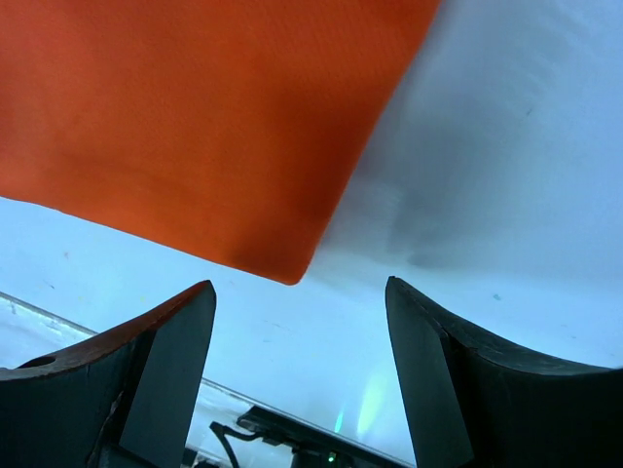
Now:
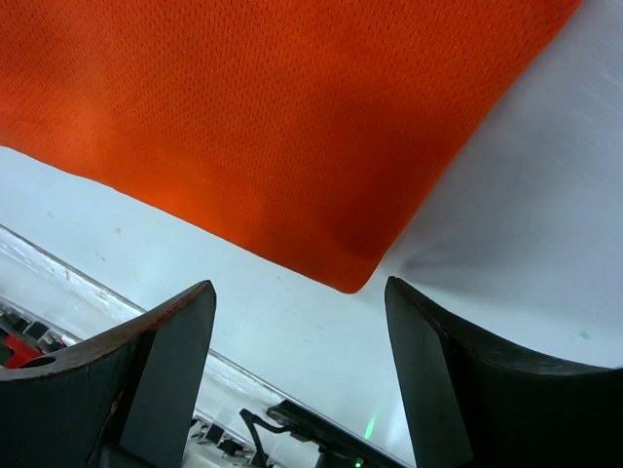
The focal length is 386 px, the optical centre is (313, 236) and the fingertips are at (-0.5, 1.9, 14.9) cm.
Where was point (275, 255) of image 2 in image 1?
[222, 256]
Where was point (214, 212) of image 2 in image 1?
[161, 222]
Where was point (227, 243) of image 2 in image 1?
[176, 253]
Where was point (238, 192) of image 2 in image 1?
[182, 200]
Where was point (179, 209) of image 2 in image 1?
[126, 223]
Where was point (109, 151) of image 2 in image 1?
[51, 174]
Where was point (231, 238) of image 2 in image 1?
[180, 246]
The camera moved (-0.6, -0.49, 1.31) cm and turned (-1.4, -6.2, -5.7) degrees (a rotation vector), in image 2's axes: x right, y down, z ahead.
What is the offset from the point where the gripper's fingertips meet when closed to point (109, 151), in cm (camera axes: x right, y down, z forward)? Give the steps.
In image 1: (51, 174)
Lens distortion: small
Without the rotation = (51, 174) rotated by (1.4, 6.2, 5.7) degrees = (114, 146)
Parallax in x = 114 − 109 = 5 px, too small to triangulate
Depth by eye ≈ 13.7 cm
Right of the camera = (x − centre x) × depth ÷ focal length = (109 − 313) × 13.7 ÷ 386 = -7.2 cm
Down from the camera = (y − centre y) × depth ÷ focal length = (151 − 236) × 13.7 ÷ 386 = -3.0 cm
Offset = (right, down, depth) − fingertips = (-7.2, -3.0, 13.7) − (-0.5, 1.9, 14.9) = (-6.7, -4.9, -1.2) cm
Between the fingers? no
